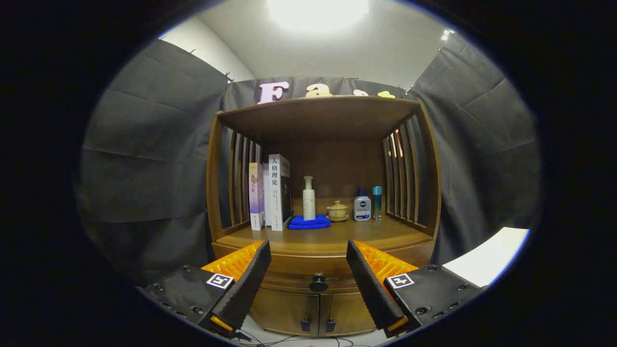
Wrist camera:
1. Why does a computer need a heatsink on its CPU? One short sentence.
It draws heat away from the CPU so it doesn't overheat or slow down.
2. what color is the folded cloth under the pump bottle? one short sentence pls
The folded cloth is blue.
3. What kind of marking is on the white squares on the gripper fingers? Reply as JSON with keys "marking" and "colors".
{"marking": "square fiducial-style tag pattern", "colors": ["black", "white"]}
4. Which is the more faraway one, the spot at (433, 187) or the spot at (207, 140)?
The spot at (207, 140) lies farther out.
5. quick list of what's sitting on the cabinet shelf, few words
books, pump bottle, folded cloth, lidded pot, two other bottles
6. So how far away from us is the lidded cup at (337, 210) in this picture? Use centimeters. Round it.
Estimated at 53 cm.
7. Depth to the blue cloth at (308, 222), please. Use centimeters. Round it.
I'd say 48 cm.
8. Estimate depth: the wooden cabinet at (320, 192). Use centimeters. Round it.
About 64 cm.
